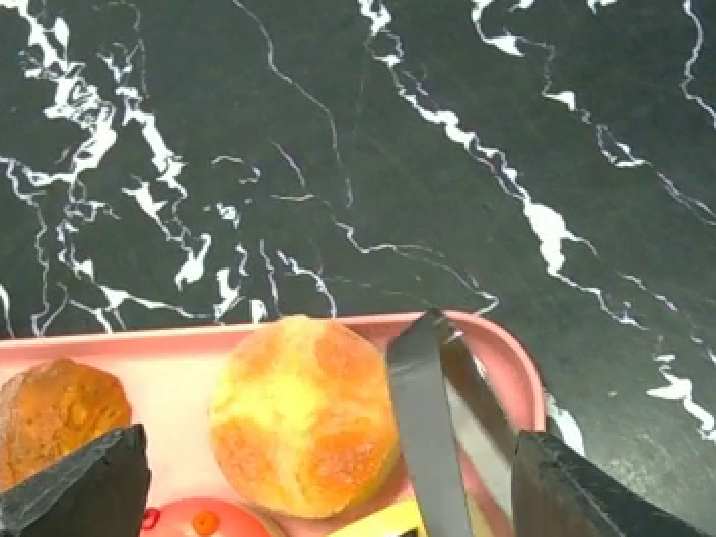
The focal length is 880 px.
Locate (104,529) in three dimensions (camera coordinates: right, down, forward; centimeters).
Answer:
(-3.5, 3.6, 12.0)

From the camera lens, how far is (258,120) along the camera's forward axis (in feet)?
1.194

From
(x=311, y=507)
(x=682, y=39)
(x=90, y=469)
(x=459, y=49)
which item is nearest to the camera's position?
(x=90, y=469)

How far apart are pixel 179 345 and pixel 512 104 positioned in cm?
15.3

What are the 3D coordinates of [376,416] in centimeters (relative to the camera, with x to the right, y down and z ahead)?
(0.6, 4.6, 26.9)

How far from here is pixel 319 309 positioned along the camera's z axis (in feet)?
1.068

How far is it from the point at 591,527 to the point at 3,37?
40.1 cm

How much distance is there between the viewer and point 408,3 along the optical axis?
365mm

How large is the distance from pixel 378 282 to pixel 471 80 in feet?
0.287

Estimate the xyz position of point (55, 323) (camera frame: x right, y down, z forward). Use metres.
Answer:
(-0.122, 0.023, 0.356)

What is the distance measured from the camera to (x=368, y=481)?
10.34 inches

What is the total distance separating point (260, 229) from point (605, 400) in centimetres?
14.5

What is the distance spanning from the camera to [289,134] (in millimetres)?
357

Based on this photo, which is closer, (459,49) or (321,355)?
(321,355)

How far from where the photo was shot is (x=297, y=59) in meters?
0.370

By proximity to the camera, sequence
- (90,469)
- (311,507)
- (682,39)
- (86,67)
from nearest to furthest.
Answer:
(90,469)
(311,507)
(682,39)
(86,67)

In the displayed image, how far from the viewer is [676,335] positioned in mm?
287

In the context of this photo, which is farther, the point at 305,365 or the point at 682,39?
the point at 682,39

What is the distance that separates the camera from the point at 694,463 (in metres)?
0.271

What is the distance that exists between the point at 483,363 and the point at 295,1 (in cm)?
18.1

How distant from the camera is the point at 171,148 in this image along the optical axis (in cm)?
37.1

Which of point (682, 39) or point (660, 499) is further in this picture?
point (682, 39)

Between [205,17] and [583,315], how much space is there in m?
0.211
